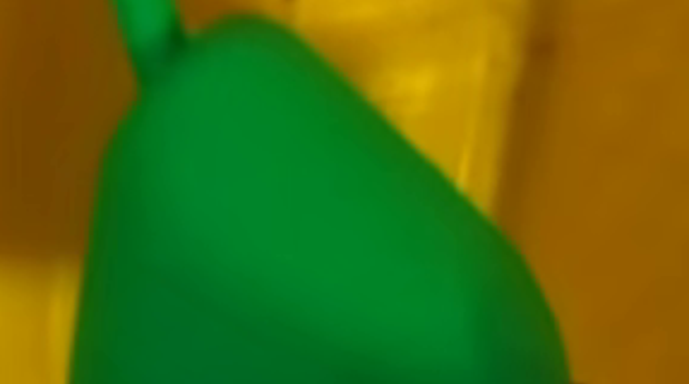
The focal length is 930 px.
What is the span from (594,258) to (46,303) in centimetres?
12.4

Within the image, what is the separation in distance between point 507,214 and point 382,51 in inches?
1.91

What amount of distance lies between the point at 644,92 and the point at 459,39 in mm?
44

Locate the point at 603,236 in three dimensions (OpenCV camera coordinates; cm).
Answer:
(5.6, 0.9, 19.7)

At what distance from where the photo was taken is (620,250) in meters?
0.191

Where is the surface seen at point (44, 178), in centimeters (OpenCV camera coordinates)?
(-6.5, -0.3, 19.6)

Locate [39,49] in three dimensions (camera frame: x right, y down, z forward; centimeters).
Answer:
(-6.4, -3.1, 18.8)

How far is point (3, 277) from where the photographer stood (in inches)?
7.79

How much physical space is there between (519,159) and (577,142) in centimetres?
1.5

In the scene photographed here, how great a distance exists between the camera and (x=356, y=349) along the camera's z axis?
10.2 centimetres

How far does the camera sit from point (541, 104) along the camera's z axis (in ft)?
0.693

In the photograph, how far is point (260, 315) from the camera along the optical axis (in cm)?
10.3

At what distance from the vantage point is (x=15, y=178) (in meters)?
0.192

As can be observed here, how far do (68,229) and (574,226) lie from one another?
114 millimetres

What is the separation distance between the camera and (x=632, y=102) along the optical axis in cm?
18.9

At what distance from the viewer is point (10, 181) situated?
19.2cm

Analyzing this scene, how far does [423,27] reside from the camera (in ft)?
0.675
